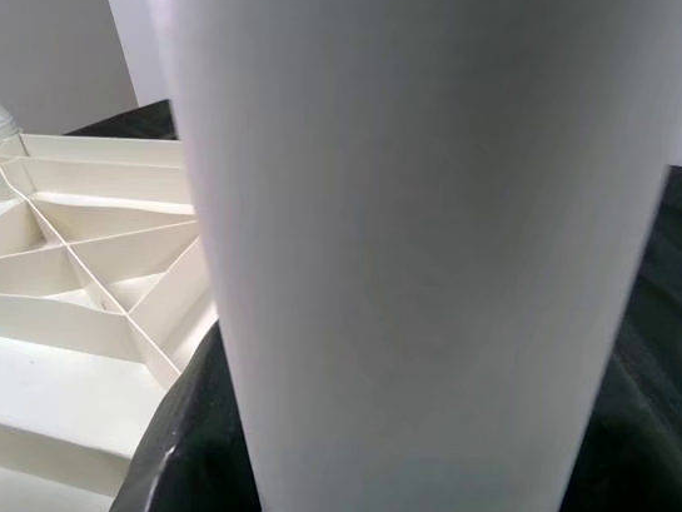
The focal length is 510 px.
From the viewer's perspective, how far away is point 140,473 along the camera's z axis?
0.190 ft

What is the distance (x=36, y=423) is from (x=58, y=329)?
0.062 metres

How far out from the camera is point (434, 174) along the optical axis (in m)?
0.046

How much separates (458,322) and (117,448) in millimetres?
202

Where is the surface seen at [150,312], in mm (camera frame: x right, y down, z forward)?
(-101, 30, 272)

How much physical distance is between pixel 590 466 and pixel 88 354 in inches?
9.91

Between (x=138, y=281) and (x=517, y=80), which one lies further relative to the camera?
(x=138, y=281)

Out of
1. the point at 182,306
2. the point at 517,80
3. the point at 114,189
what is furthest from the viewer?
the point at 114,189

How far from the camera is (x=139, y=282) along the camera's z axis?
1.008 feet

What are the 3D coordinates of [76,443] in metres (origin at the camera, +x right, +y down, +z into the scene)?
(-0.108, 0.077, 0.208)

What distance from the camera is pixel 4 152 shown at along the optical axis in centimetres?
45.7

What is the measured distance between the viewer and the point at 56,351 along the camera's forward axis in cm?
26.0

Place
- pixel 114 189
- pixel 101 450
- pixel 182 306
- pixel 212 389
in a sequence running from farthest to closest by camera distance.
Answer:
pixel 114 189
pixel 182 306
pixel 101 450
pixel 212 389

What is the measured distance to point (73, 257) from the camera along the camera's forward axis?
30.0cm

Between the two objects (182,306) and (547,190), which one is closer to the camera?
(547,190)

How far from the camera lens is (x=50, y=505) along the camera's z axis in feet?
0.657

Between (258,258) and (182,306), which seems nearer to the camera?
(258,258)

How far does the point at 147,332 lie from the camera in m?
0.265

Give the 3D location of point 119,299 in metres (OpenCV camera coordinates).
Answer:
(-0.126, 0.025, 0.290)

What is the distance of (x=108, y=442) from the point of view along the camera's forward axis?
0.212 metres

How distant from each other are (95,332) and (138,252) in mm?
75

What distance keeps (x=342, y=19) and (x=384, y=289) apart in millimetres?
26

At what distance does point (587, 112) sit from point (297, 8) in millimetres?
27
